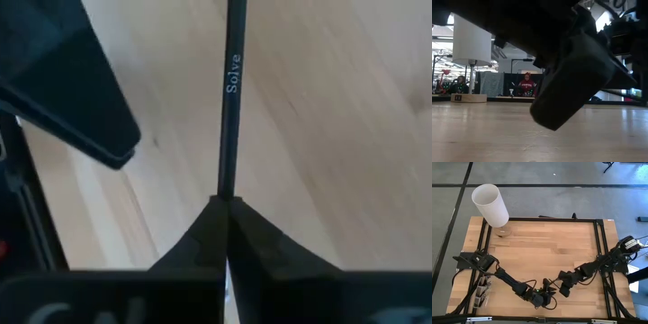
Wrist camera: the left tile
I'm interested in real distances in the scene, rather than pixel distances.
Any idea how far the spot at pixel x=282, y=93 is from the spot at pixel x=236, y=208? Measured point to point, the spot at pixel x=282, y=93 and the spot at pixel x=236, y=208 are 6.3 cm apart.
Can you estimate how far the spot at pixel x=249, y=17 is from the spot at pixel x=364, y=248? As the crow flies, the spot at pixel x=364, y=248 to the spot at pixel x=249, y=17 is 11.0 cm.
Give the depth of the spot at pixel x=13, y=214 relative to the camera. The spot at pixel x=13, y=214 has a depth from the camera of 23.9 cm.
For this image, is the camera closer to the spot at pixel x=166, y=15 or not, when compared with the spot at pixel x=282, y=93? no
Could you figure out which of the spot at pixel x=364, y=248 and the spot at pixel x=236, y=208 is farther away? Of the two, the spot at pixel x=364, y=248 and the spot at pixel x=236, y=208, the farther is the spot at pixel x=364, y=248.
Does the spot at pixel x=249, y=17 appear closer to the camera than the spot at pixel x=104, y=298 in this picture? no
